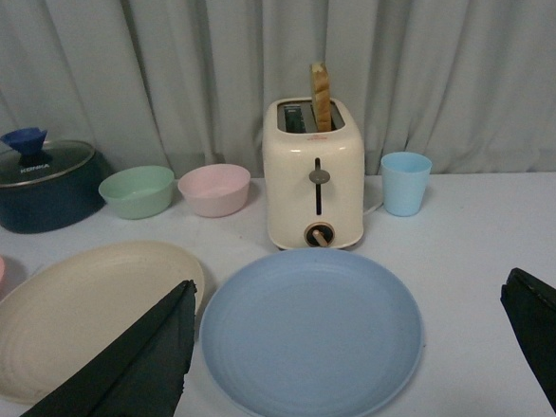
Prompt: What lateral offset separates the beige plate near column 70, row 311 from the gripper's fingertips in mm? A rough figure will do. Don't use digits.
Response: left: two hundred seventy-nine millimetres

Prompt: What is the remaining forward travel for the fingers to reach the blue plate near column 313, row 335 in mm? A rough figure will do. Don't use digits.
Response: one hundred ninety-four millimetres

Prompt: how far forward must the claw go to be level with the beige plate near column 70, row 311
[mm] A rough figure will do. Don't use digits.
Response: two hundred thirty-three millimetres

